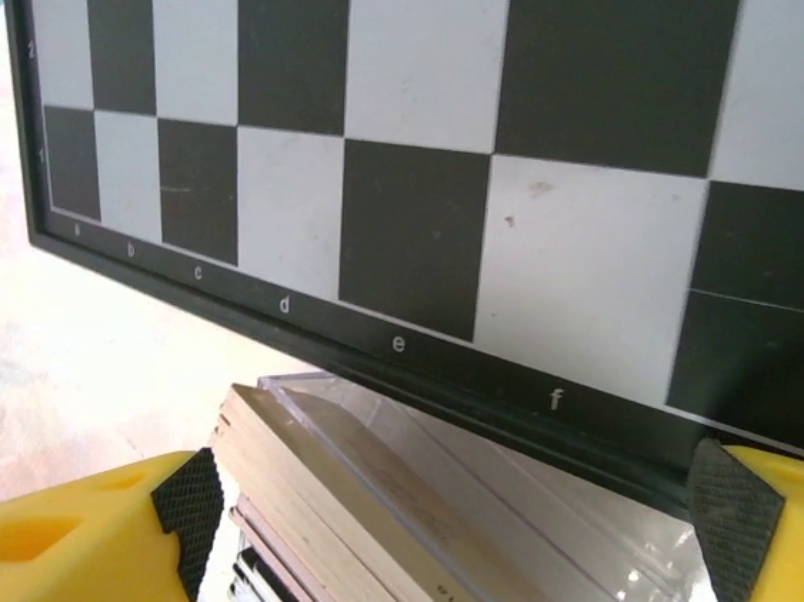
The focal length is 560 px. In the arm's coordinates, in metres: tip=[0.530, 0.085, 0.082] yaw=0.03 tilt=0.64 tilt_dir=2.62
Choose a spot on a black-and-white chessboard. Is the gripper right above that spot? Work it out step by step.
Black-and-white chessboard: at (577, 173)
Where the gripper would land: (525, 421)
Gap right in the picture: about 0.011 m
Gap up in the picture: about 0.051 m
Picture right, in the arm's axes = (cos(yaw), sin(yaw)) = (cos(0.03), sin(0.03)) = (1.000, 0.030)
Picture up, in the arm's axes = (-sin(yaw), cos(yaw)) = (-0.030, 1.000)
Move = gap right * picture right + gap up * picture up = 0.011 * (1.000, 0.030) + 0.051 * (-0.030, 1.000) = (0.009, 0.051) m
New position = tip + move = (0.530, 0.085) + (0.009, 0.051) = (0.539, 0.136) m
Distance to move = sqrt(0.009^2 + 0.051^2) = 0.052 m
Lined up (within 0.02 m)? 0.052 >= 0.02, so no
